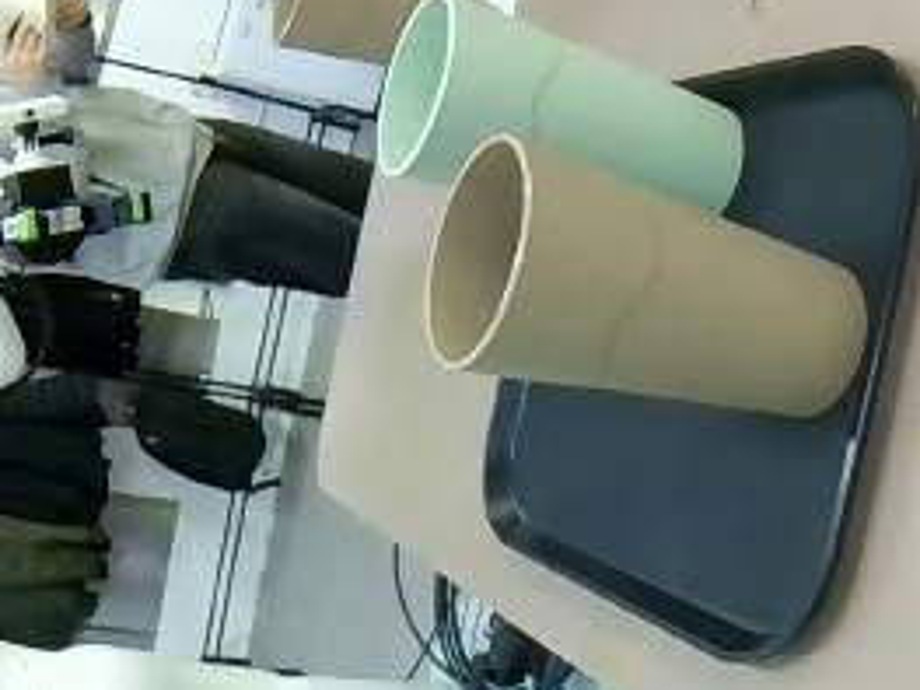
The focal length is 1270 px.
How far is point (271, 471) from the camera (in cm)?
437.8
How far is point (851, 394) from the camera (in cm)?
49.5
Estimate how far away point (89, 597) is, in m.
4.123
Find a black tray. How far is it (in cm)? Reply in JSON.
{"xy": [697, 513], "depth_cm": 58.5}
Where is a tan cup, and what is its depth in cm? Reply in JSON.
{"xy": [582, 278], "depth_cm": 42.3}
